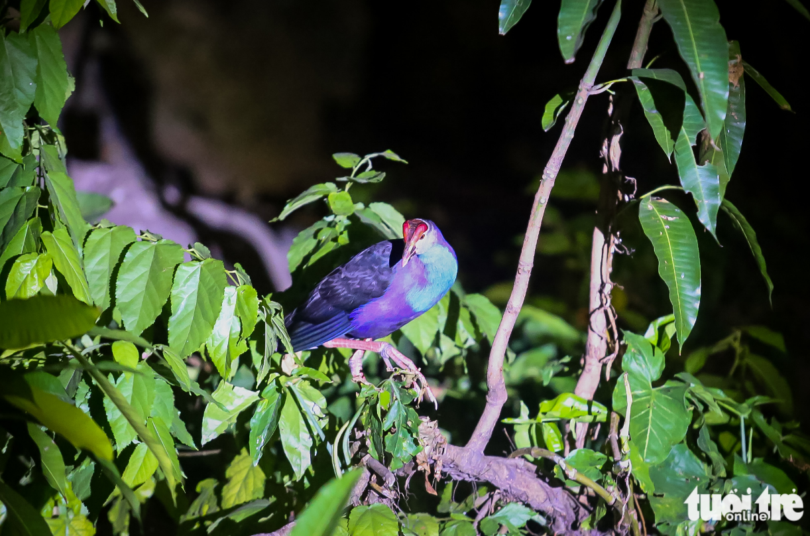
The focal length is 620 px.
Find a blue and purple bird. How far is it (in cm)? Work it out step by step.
Location: (376, 298)
Edges: (294, 349), (448, 244)
Apparent size = √((448 − 294)² + (349 − 244)²) = 186 px
Real size ≈ 30.1 cm
Depth = focal length × real size ÷ apparent size = 620 × 30.1 ÷ 186 = 100.3 cm
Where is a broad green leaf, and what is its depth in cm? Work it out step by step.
Location: (675, 259)
Edges: (659, 199), (682, 346)
Apparent size = √((682 − 659)² + (346 − 199)²) = 149 px
Real size ≈ 18.6 cm
Depth = focal length × real size ÷ apparent size = 620 × 18.6 ÷ 149 = 77.4 cm
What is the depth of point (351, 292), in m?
0.993
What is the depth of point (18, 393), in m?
0.553
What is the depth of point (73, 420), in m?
0.565
